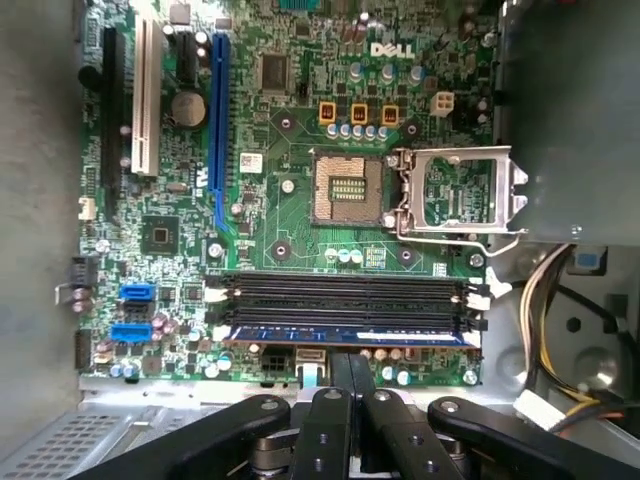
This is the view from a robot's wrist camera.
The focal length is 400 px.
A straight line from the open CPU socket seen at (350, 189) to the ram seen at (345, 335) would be 84 millimetres long.
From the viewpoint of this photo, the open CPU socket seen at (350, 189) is 234 millimetres away.
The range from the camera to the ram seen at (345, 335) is 220 millimetres.
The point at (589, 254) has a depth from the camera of 250 millimetres.
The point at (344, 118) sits 233 millimetres from the camera.
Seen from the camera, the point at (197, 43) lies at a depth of 220 millimetres.
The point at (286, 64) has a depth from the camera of 231 millimetres.
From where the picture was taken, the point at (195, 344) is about 236 millimetres away.
